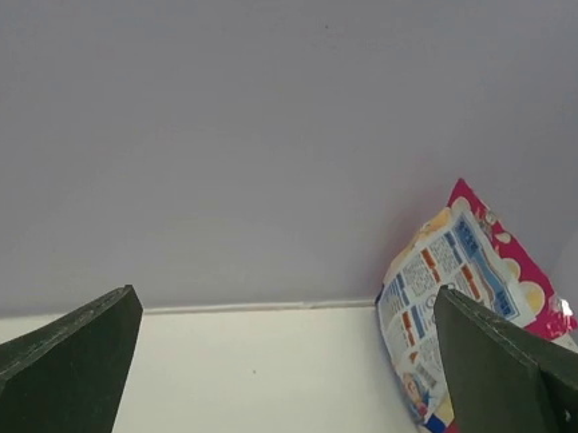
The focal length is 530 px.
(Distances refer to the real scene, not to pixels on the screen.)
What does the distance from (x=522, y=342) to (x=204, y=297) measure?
84.3 cm

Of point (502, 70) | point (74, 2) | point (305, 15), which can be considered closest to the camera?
point (74, 2)

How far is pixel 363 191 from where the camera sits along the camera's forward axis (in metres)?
0.858

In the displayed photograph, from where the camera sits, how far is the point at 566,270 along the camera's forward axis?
1.077 meters

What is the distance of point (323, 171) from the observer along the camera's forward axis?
814mm

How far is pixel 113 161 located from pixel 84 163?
0.036 m

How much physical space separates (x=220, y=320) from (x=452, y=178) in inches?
18.43

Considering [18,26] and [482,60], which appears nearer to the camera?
[18,26]

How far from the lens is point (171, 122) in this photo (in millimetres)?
707

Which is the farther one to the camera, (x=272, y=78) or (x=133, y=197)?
(x=133, y=197)

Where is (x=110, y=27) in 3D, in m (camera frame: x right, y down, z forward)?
(-0.206, -0.218, 0.618)

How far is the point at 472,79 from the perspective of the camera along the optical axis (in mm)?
776

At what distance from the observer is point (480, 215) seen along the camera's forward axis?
76.1 centimetres

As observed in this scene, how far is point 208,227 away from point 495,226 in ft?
1.409

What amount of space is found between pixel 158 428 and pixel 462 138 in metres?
0.635

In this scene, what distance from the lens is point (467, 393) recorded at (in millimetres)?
121

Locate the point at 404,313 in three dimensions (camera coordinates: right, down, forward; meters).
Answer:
(0.186, 0.156, 0.830)

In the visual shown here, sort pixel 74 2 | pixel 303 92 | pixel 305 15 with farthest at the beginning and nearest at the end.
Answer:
1. pixel 303 92
2. pixel 305 15
3. pixel 74 2

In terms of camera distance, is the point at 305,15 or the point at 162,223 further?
the point at 162,223

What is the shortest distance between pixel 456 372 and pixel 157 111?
0.628m

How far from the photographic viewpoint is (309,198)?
0.839 metres

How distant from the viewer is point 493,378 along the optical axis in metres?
0.105

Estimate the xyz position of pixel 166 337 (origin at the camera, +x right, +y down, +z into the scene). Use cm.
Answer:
(-19.9, 19.8, 85.4)
